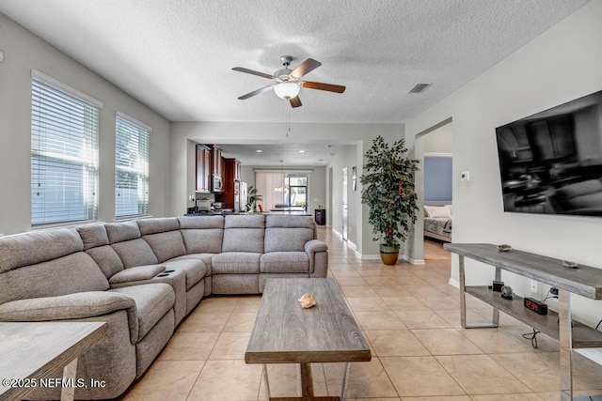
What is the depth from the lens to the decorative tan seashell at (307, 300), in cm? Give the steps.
Edge pixels: (304, 294), (312, 308)
True size parallel to the image plane: about 11.3 cm
Size in pixels = sqrt((312 - 304)^2 + (308 - 294)^2) = 16 px
Focal length: about 270 px
Distance from the camera = focal length * true size / size in pixels = 270 * 11.3 / 16 = 190.7 cm
